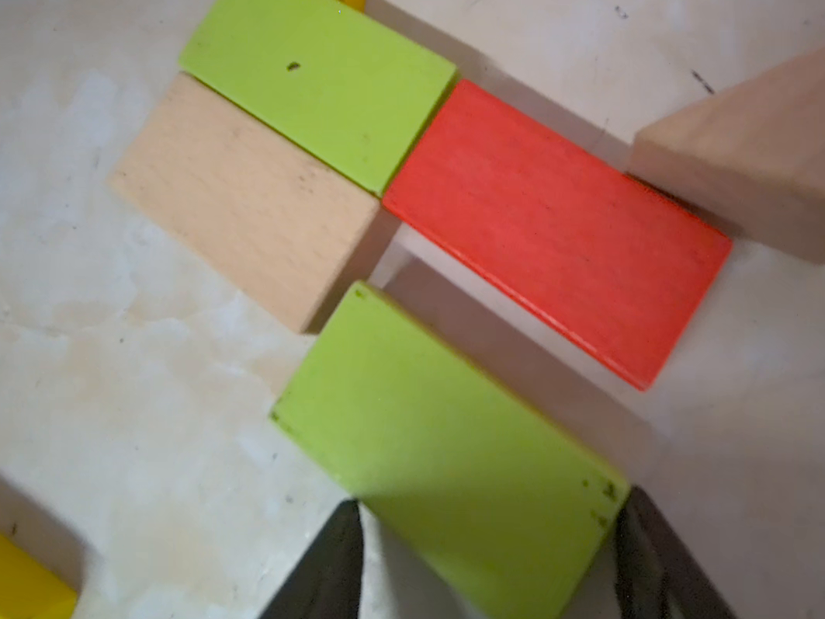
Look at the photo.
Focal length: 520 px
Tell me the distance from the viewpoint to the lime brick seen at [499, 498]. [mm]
89 millimeters
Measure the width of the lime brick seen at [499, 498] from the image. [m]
0.030 meters
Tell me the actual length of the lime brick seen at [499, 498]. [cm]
6.0 centimeters
